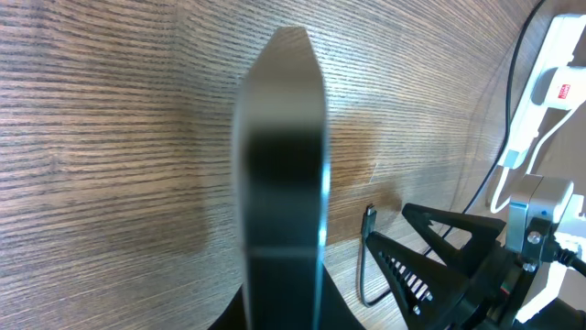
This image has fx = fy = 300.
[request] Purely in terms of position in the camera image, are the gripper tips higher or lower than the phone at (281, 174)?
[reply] lower
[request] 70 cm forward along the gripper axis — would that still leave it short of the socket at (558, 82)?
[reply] no
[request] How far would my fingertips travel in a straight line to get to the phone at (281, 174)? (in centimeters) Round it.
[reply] approx. 6 cm
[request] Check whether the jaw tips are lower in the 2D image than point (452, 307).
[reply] no
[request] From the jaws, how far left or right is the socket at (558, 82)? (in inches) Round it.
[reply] right: 13 in
